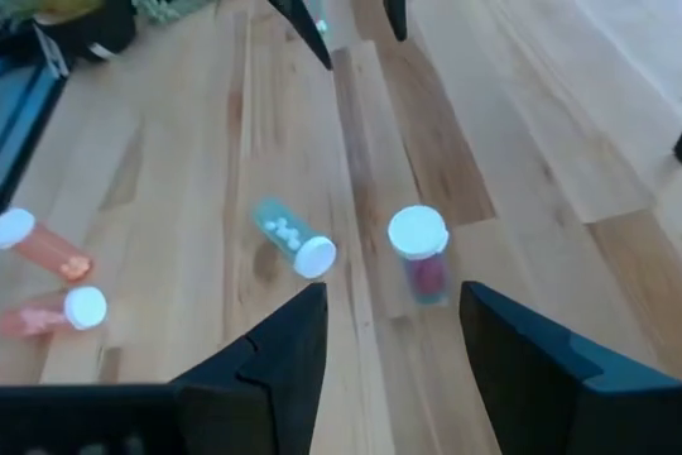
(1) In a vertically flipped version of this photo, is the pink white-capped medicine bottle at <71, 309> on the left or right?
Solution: Left
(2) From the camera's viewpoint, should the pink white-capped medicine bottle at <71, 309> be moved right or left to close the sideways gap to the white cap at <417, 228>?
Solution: Right
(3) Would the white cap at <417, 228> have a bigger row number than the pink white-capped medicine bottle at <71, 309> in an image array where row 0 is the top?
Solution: No
